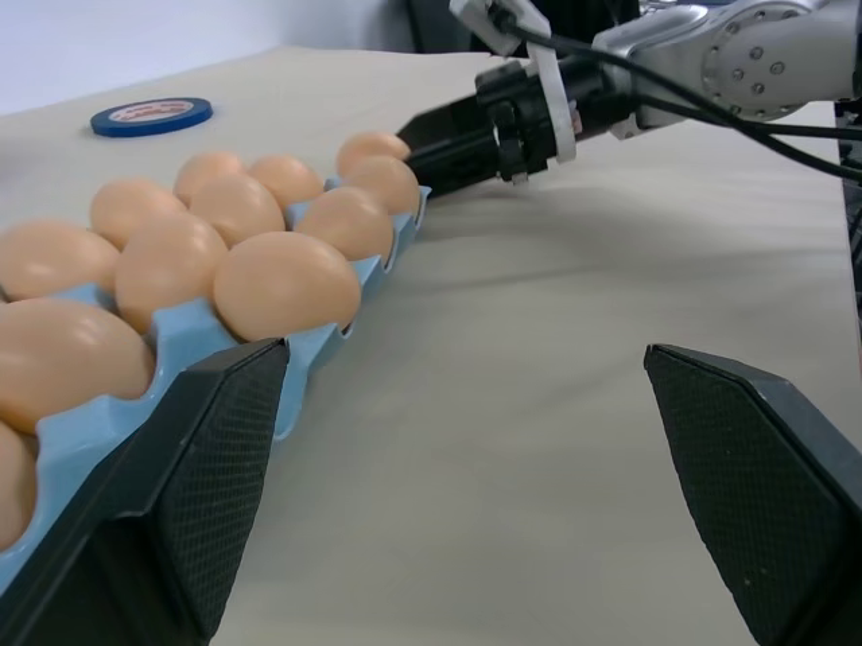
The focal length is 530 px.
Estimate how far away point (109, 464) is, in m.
0.06
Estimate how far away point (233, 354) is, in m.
0.09
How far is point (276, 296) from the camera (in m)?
0.18
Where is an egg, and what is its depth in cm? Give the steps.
Pixel: (286, 283)
Opposite edges: (214, 293), (355, 273)
Size in pixels = sqrt((355 - 214)^2 + (293 - 273)^2) = 142 px
Actual size ≈ 5.0 cm
Depth = focal length * actual size / size in pixels = 530 * 5.0 / 142 = 18.7 cm
